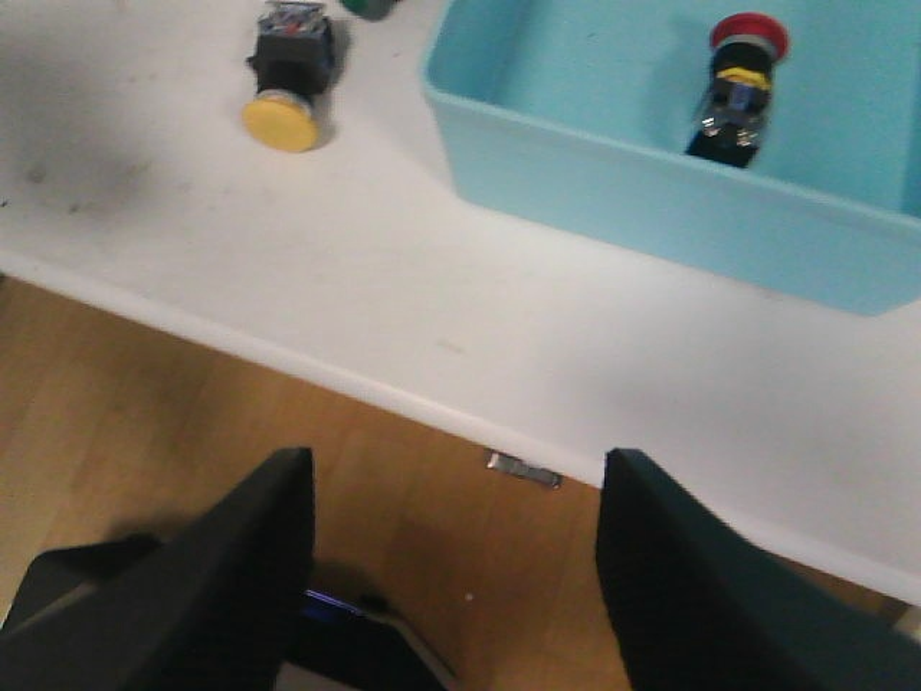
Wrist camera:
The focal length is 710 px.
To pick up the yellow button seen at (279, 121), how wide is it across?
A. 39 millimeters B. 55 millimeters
A.
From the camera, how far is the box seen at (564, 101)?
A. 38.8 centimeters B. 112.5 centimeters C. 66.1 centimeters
A.
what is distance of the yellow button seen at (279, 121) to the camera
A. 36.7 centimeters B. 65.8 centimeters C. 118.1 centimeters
A.
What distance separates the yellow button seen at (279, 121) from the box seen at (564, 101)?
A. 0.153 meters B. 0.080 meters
A.
